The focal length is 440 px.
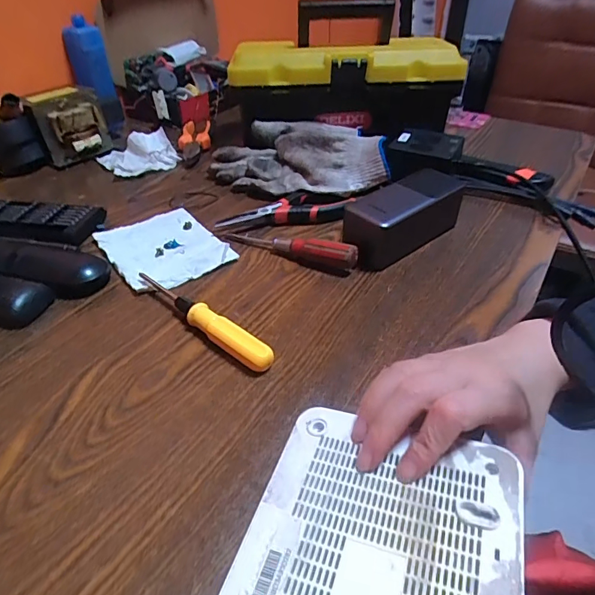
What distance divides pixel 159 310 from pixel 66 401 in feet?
0.337

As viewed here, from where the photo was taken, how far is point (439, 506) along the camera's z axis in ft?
0.694

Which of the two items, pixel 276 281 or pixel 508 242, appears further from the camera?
pixel 508 242

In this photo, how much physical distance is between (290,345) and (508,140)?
20.23 inches

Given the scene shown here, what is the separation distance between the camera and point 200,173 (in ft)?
1.887

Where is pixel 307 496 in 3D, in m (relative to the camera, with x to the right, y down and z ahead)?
(0.005, 0.100, 0.222)

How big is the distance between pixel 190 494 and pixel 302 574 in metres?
0.090

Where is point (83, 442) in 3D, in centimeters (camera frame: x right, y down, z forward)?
(-13.6, 9.2, 28.2)

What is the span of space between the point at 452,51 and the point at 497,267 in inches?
11.65

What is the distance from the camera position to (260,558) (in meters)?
0.201

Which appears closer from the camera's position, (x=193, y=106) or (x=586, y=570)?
(x=586, y=570)

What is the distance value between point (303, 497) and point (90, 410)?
166 millimetres

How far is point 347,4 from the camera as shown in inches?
20.26

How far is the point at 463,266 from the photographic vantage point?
424mm

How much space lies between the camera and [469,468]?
0.732 ft

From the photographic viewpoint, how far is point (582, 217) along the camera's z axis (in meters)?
0.481

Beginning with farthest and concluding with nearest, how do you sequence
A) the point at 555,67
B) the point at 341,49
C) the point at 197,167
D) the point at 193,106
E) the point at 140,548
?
the point at 555,67 > the point at 193,106 > the point at 197,167 > the point at 341,49 > the point at 140,548

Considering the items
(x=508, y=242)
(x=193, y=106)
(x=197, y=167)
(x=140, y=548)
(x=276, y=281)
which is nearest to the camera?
(x=140, y=548)

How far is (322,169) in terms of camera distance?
1.683 feet

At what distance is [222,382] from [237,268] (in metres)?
0.137

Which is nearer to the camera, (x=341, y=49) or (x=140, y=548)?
(x=140, y=548)

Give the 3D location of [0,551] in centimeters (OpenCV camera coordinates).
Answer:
(-15.7, 13.4, 23.4)

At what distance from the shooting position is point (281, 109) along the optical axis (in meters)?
0.564
